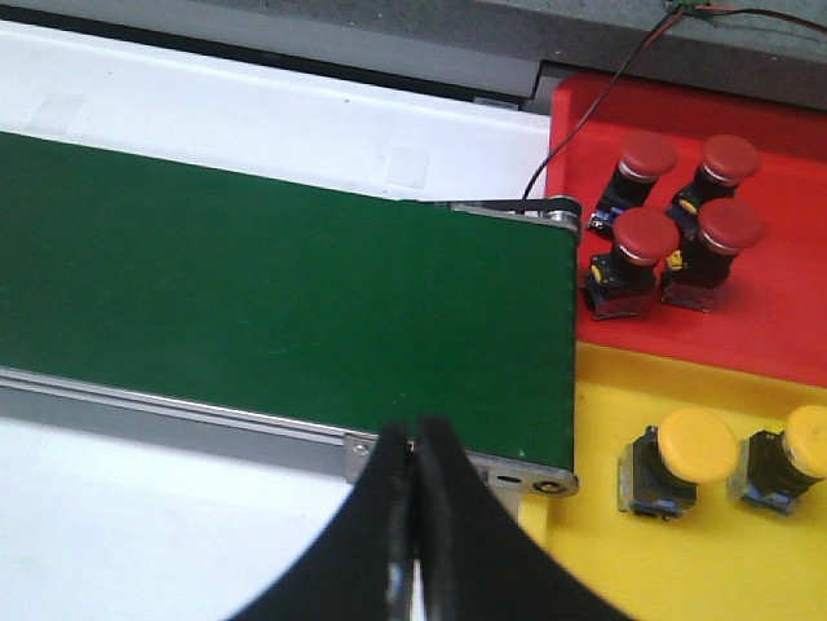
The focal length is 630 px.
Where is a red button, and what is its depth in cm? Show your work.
Position in the image: (730, 158)
Edges: (703, 157), (759, 157)
Size in the image = 759 - 703 = 56 px
Actual size ~ 3.4 cm
Distance from the camera = focal length * actual size / size in the image = 630 * 3.4 / 56 = 38.2 cm
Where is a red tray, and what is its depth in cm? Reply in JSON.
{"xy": [768, 329], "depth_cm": 43.1}
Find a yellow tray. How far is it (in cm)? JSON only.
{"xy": [730, 562], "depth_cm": 34.5}
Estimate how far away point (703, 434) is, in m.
0.304
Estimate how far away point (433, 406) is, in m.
0.312
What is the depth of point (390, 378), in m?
0.319
